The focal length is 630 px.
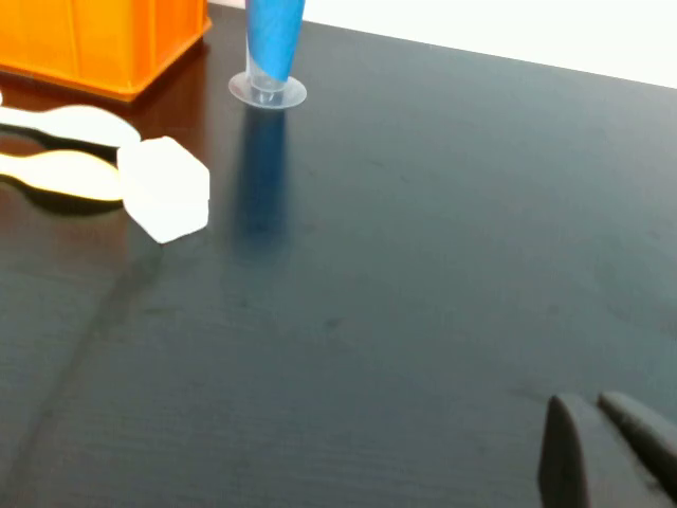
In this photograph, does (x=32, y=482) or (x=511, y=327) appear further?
(x=511, y=327)

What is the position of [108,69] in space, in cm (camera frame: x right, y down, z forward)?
(-10.6, -9.2, 30.8)

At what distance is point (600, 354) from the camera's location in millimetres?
253

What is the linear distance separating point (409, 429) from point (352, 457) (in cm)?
2.3

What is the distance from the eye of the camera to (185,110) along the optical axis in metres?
0.324

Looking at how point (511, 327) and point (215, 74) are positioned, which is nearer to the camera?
point (511, 327)

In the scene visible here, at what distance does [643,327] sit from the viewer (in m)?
0.269

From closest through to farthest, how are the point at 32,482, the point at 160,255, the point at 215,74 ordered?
the point at 32,482, the point at 160,255, the point at 215,74

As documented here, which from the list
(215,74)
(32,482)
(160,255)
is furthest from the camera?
(215,74)

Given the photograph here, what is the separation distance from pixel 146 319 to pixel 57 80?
161 millimetres

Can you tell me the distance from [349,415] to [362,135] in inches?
6.96

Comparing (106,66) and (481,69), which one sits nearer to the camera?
(106,66)

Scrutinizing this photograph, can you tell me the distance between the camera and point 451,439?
211 millimetres

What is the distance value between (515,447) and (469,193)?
14.3cm

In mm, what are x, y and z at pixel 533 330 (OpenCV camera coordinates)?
(81, 28, 255)

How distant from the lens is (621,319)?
0.887 ft

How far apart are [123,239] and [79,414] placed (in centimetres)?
7.8

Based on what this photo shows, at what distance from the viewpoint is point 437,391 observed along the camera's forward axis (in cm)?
22.4

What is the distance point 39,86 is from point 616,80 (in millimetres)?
382

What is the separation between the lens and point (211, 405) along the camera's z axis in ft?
0.665

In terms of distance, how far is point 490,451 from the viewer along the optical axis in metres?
0.211

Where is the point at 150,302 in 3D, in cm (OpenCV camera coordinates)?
(-6.4, 1.5, 22.9)

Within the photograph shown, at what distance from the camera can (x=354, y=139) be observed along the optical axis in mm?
337
